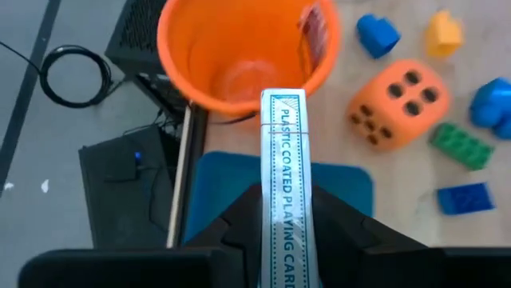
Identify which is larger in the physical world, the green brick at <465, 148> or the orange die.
the orange die
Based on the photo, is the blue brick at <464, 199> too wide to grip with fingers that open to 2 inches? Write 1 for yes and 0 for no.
0
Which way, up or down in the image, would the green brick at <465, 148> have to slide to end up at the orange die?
up
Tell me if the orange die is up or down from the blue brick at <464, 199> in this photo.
up
